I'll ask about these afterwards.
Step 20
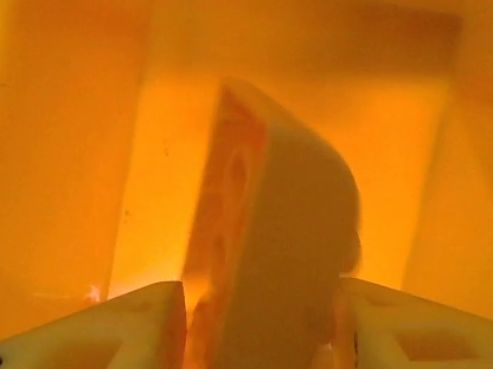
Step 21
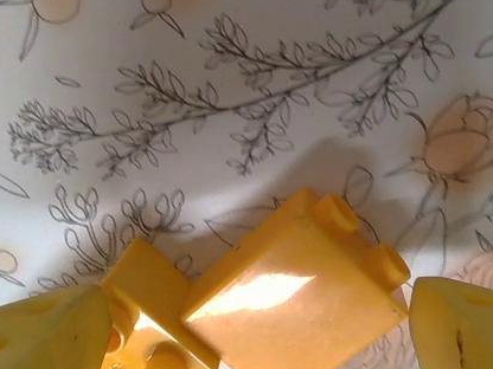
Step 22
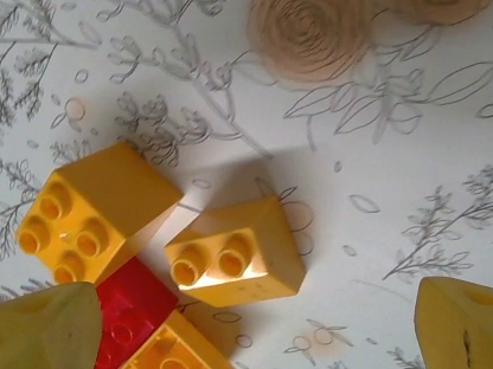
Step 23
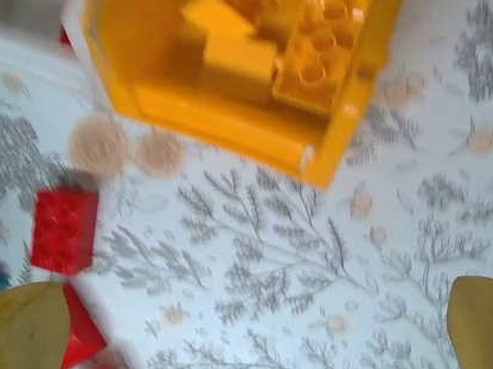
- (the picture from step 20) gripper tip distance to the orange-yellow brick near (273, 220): 3.8cm
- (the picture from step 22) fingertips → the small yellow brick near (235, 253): 3.9cm
